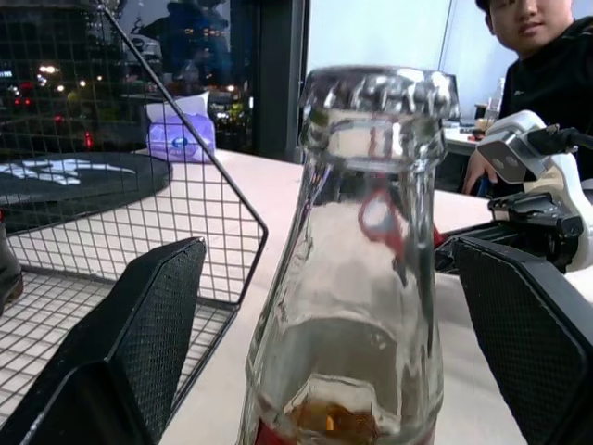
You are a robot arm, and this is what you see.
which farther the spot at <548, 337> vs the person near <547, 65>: The person near <547, 65>.
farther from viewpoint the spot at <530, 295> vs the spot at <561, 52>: The spot at <561, 52>.
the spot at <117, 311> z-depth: 62 mm.
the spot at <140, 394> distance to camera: 62 mm.
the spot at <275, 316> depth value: 81 mm.
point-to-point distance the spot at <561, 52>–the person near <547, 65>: 36 mm.
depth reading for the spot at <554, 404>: 62 mm.
